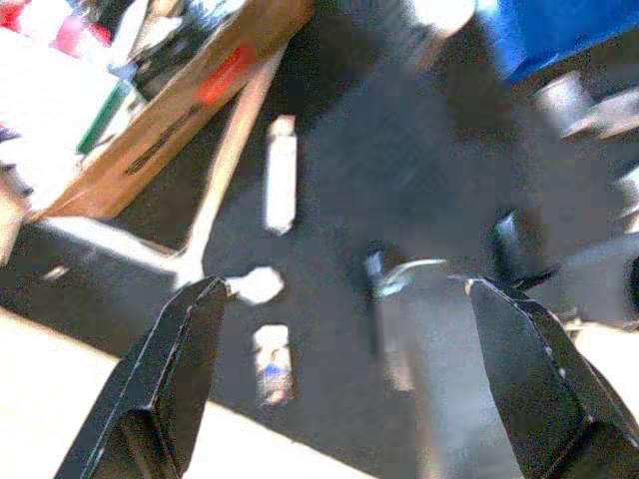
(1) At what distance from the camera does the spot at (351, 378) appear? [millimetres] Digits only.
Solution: 673
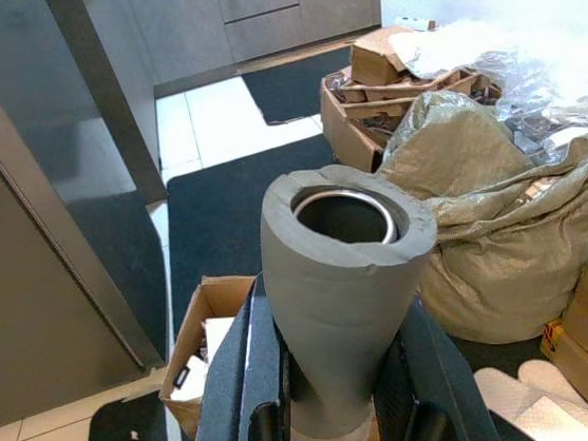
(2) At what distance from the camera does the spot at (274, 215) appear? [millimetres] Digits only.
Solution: 69
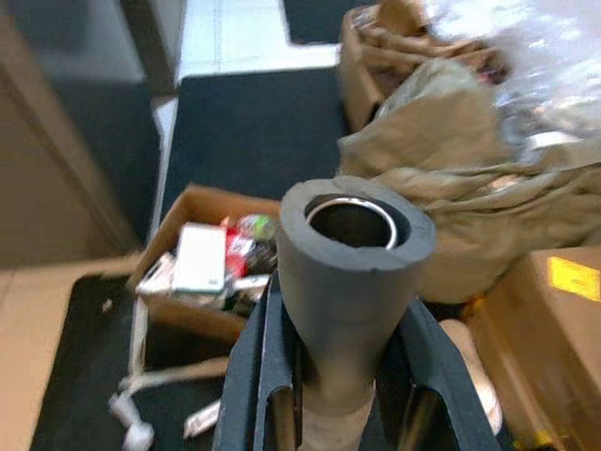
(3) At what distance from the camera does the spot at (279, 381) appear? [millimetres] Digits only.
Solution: 67
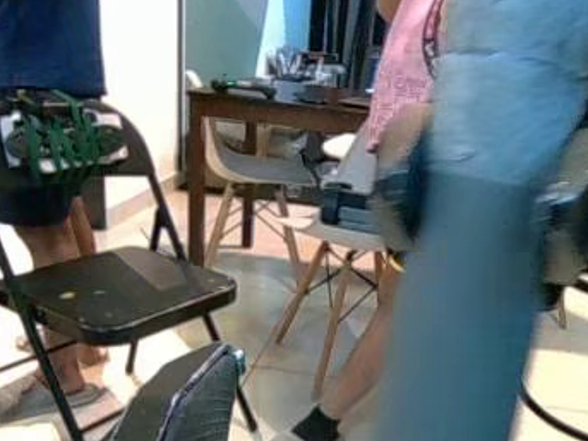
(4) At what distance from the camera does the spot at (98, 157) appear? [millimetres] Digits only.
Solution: 1351
